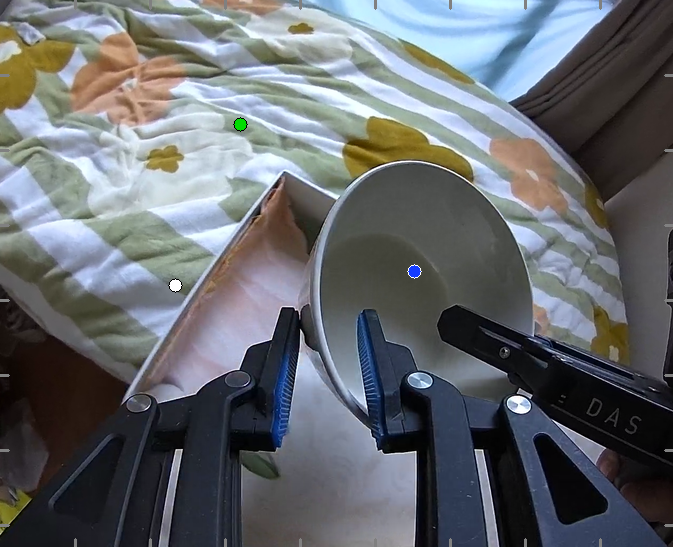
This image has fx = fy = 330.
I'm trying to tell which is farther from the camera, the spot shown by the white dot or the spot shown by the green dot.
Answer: The spot shown by the green dot
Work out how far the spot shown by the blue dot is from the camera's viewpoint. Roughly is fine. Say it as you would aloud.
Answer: Seventeen centimetres
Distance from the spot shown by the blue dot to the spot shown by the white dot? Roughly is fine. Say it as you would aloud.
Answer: Thirty-four centimetres
